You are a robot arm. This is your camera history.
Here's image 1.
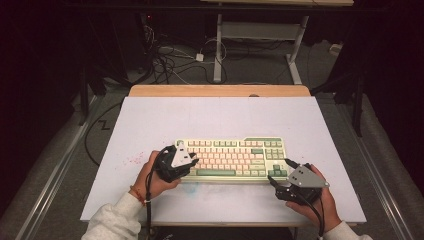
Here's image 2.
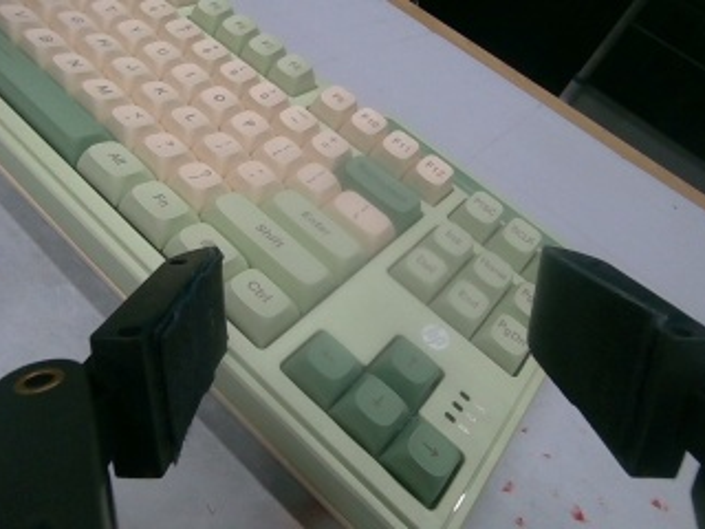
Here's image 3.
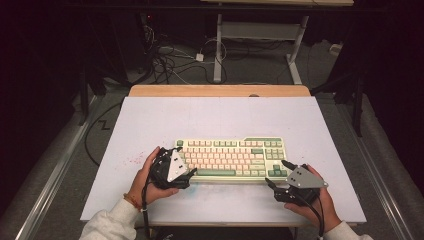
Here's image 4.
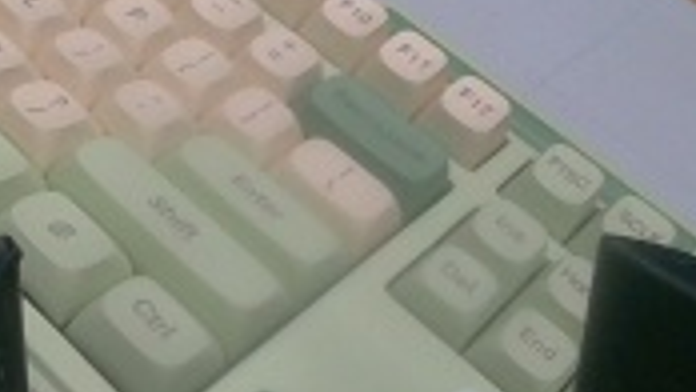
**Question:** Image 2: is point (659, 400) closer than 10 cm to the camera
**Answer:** yep

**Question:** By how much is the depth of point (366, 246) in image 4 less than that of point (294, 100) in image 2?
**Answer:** 4.7 cm

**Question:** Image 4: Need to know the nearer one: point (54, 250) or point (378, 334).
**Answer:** point (54, 250)

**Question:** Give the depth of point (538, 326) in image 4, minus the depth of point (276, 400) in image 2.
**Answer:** 3.8 cm

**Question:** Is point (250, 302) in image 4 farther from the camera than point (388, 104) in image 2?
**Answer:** nope

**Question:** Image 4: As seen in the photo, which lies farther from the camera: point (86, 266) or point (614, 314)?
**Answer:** point (86, 266)

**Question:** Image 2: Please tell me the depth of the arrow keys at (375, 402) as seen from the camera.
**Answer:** ~13.6 cm

